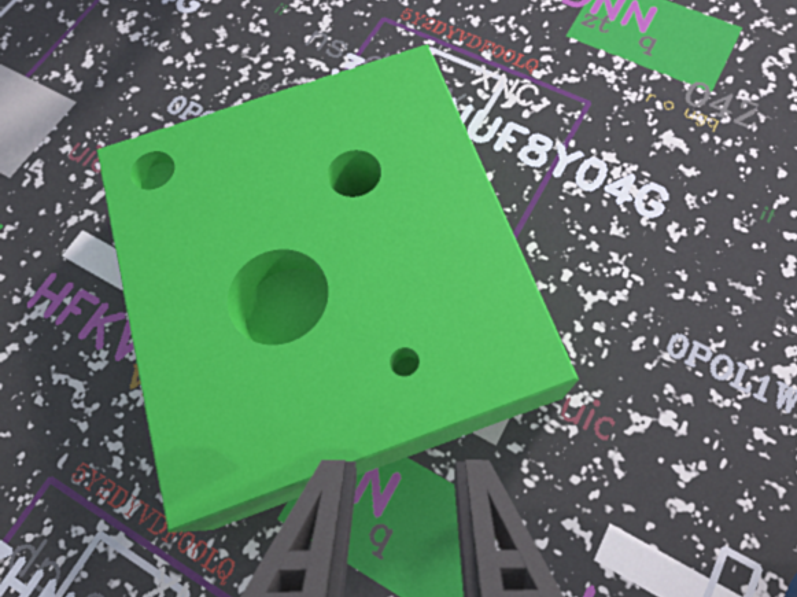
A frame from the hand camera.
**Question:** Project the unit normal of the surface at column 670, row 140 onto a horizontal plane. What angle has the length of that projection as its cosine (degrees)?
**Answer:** 90°.

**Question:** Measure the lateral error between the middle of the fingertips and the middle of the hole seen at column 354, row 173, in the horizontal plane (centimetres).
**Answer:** 7.1 cm.

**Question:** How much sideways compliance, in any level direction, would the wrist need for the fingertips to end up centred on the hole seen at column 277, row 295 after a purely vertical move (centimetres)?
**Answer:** 4.9 cm.

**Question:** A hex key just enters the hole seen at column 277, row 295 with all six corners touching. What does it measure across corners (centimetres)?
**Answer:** 2.3 cm.

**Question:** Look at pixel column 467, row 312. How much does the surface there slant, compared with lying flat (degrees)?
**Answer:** 0°.

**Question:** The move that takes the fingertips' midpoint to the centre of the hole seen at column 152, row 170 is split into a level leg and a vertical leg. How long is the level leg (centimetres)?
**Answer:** 9.6 cm.

